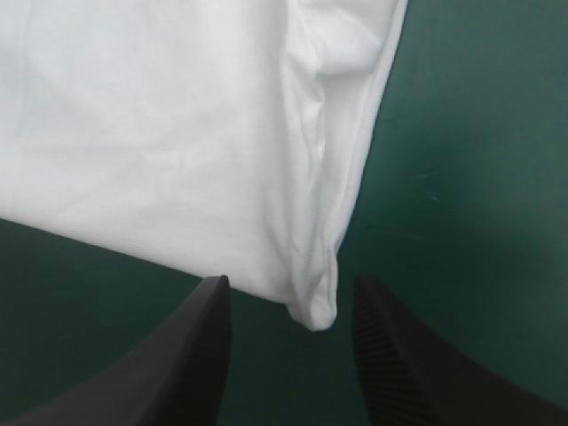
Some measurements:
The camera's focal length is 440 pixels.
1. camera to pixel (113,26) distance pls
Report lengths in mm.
186
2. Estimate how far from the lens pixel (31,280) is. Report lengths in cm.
21.4
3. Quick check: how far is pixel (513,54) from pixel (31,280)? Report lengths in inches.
8.9
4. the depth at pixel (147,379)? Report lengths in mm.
72
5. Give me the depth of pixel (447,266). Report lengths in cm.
15.6
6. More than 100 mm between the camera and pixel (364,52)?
Yep
